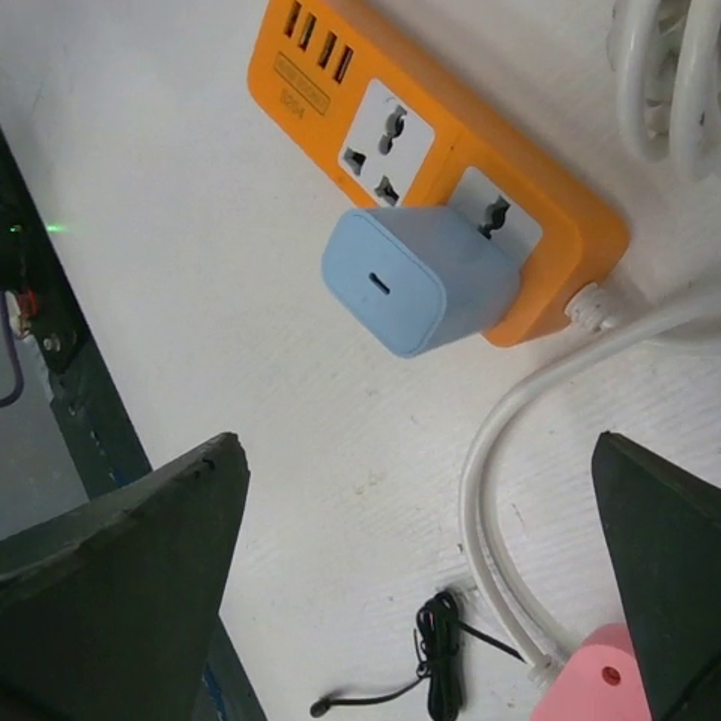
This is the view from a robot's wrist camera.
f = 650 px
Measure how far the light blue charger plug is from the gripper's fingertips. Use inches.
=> 1.8
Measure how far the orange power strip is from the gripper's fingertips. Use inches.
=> 4.4
